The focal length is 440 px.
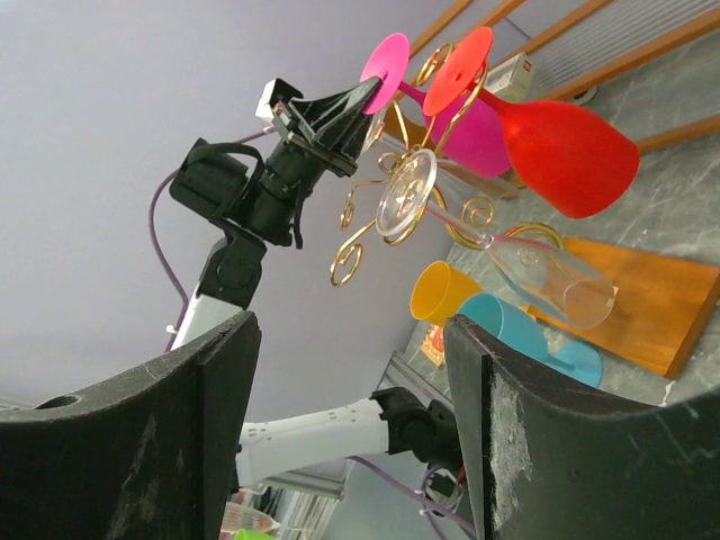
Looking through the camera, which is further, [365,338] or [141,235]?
[365,338]

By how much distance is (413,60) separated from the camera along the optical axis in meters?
0.676

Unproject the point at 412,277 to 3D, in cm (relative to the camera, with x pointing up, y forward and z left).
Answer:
(-2.2, 91.4, -9.0)

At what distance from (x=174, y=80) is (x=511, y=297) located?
0.648 m

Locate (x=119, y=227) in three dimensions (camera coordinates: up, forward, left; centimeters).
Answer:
(6.5, 72.7, 41.2)

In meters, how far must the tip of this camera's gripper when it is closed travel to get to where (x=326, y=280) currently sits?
0.711

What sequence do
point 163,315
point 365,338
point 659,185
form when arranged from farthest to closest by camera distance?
point 365,338 > point 163,315 > point 659,185

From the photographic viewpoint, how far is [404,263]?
903 millimetres

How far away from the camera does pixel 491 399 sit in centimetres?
9.3

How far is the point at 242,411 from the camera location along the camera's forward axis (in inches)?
5.07

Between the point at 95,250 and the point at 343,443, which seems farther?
the point at 95,250

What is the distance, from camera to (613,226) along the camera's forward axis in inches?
22.83

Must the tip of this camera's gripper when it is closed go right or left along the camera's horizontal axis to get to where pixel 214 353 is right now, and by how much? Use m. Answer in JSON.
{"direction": "left", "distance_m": 0.034}

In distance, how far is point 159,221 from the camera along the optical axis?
744 millimetres

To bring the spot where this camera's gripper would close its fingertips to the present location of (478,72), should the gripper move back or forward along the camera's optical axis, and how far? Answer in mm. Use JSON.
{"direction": "forward", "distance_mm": 158}

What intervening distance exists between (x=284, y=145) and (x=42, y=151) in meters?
0.479

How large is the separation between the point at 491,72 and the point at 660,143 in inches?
9.63

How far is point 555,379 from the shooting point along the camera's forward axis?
8.6cm

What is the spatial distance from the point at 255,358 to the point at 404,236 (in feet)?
0.608

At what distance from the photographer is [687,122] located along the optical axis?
0.543 meters

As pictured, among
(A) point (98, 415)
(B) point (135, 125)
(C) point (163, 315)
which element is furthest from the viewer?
(C) point (163, 315)

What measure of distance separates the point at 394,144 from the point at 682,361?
1.966 feet

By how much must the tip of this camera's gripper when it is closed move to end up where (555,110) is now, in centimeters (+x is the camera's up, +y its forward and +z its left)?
(14.4, 20.9, -15.5)

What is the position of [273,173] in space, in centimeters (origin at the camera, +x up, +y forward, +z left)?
(9.7, 46.1, 9.9)

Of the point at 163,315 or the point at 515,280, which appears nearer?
the point at 515,280

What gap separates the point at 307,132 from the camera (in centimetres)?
42.8

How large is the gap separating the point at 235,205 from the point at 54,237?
0.437 meters
